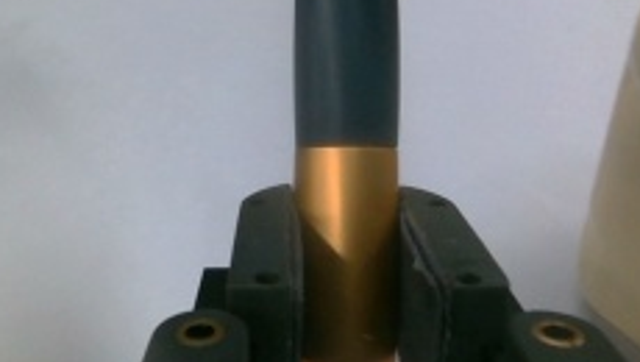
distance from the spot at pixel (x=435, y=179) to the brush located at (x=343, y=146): 18 cm
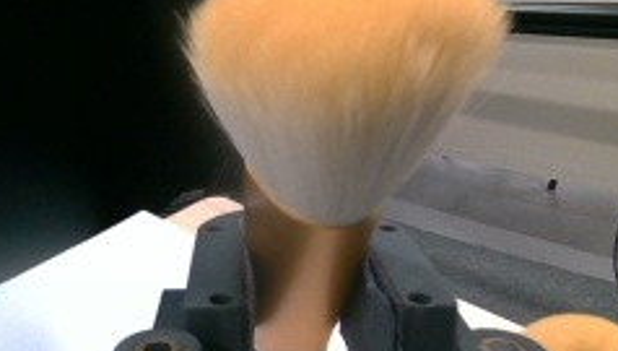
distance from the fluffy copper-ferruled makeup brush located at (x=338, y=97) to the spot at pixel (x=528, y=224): 179 cm
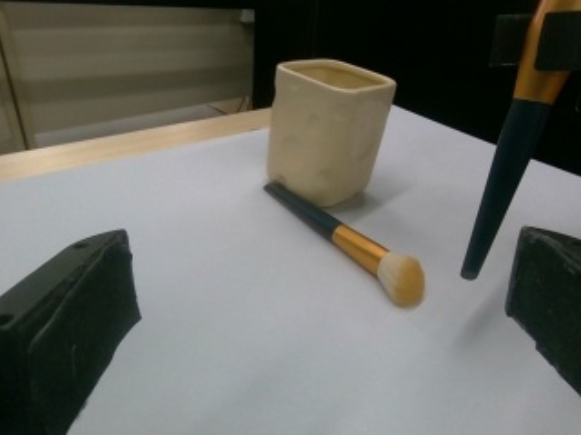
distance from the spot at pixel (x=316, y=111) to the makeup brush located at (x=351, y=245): 11 cm
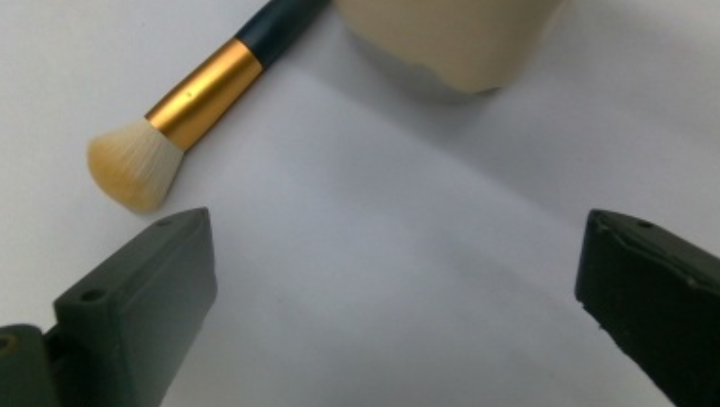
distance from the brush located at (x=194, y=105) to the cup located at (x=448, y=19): 9 cm
